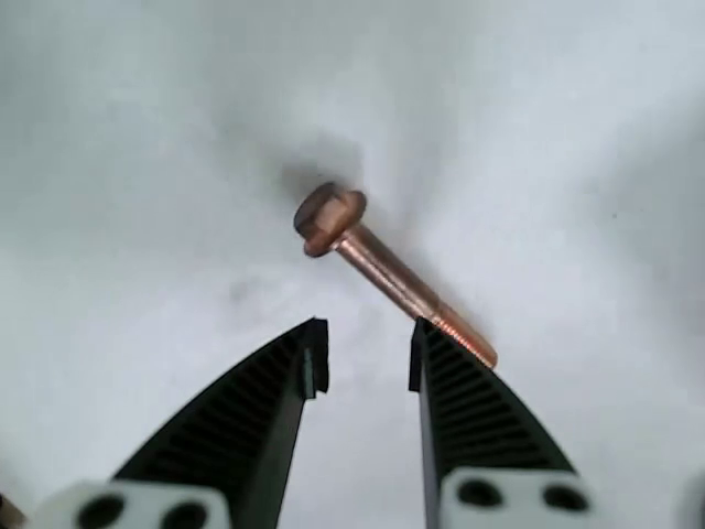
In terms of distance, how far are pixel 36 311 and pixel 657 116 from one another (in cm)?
20.2

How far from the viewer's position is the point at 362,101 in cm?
13.1

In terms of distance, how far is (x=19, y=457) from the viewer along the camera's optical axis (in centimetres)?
22.2

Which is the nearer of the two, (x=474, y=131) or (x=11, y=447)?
(x=474, y=131)

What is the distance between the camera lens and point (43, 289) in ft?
0.562

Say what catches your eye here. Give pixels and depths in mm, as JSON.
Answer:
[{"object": "copper bolt", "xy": [384, 274], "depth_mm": 147}]

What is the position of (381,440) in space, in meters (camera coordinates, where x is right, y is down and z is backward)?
(0.011, 0.071, -0.200)

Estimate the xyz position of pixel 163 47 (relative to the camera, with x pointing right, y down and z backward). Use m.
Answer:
(-0.048, -0.055, -0.127)

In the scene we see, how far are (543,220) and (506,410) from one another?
0.067 metres

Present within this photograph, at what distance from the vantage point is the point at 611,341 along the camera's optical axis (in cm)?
16.2

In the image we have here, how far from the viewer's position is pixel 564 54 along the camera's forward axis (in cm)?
12.1

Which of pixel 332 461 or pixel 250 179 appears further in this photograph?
pixel 332 461

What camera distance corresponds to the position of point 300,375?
0.393 ft

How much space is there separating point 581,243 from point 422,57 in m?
0.070

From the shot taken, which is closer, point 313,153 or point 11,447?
point 313,153

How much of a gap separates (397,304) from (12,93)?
124 millimetres

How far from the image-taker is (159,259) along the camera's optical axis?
0.161 m

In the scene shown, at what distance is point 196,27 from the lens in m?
0.124
